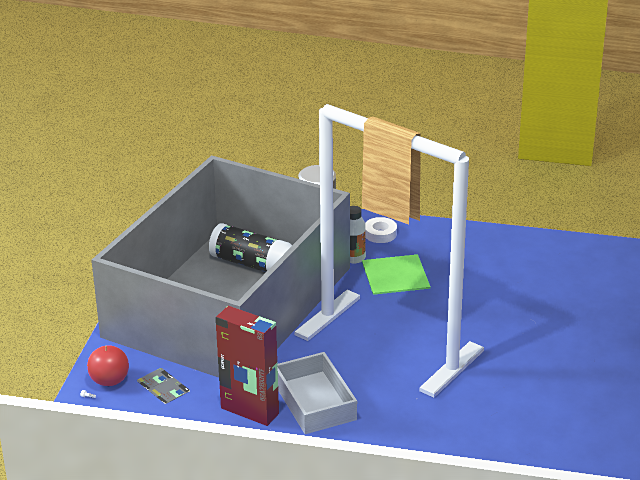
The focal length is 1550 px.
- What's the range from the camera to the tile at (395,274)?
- 2.94 m.
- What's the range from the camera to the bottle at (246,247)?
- 2.93 m.
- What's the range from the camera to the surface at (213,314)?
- 2.62 m.
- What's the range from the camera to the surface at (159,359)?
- 2.74 m.
